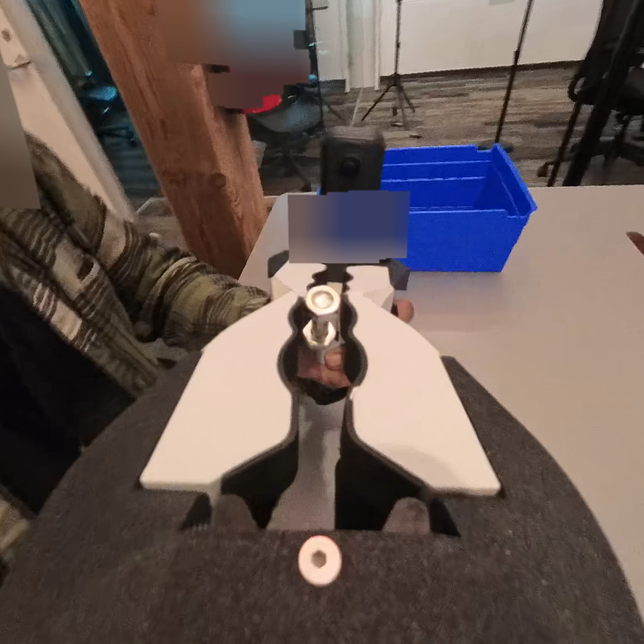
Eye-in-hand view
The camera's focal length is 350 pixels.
Query: Determine whether the spot at pixel (301, 351) or the spot at pixel (475, 64) is closer to the camera.
Result: The spot at pixel (301, 351), I think.
Query: The spot at pixel (363, 504) to the spot at pixel (475, 64), how far? Give it in centimetres.
Result: Close to 537.8 cm.
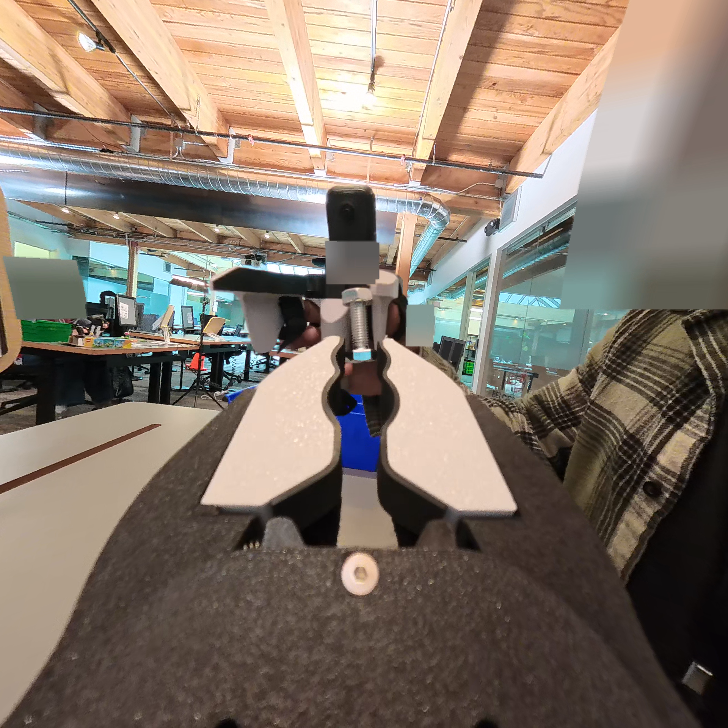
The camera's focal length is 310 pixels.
Query: Determine whether the spot at pixel (347, 102) or the spot at pixel (128, 189) is closer to the camera.
Result: The spot at pixel (347, 102), I think.
Query: The spot at pixel (347, 102) to the spot at pixel (229, 618), how far? Give it in centimetres.
Result: Close to 413.5 cm.
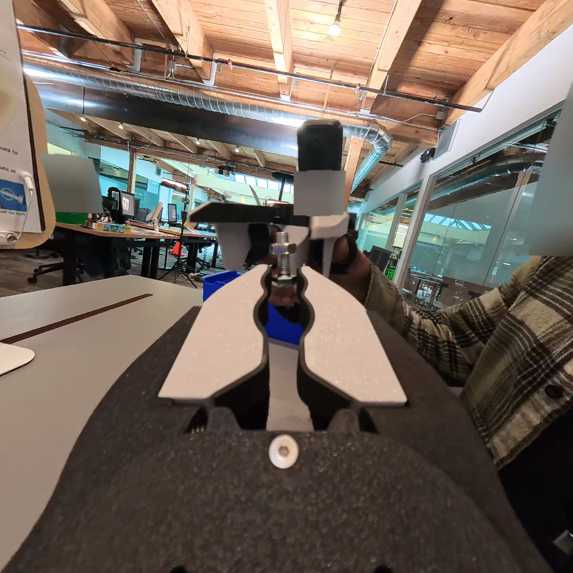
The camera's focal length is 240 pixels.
Query: The spot at pixel (156, 440) to the spot at pixel (420, 58), how far? Give it in centimetres.
Result: Close to 420.9 cm.
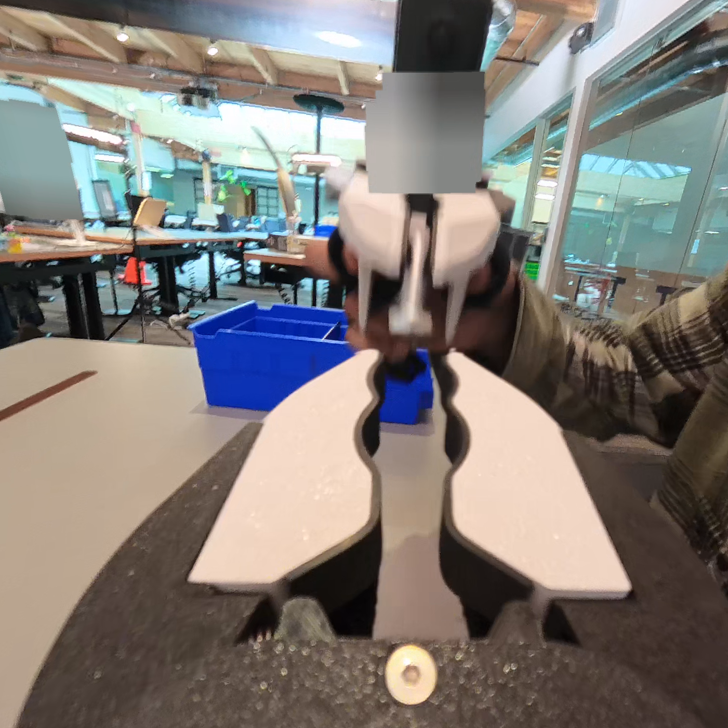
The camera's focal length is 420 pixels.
Query: The spot at pixel (543, 504) to the spot at pixel (556, 263), how far? Give it in centimetres.
Result: Close to 442.8 cm.
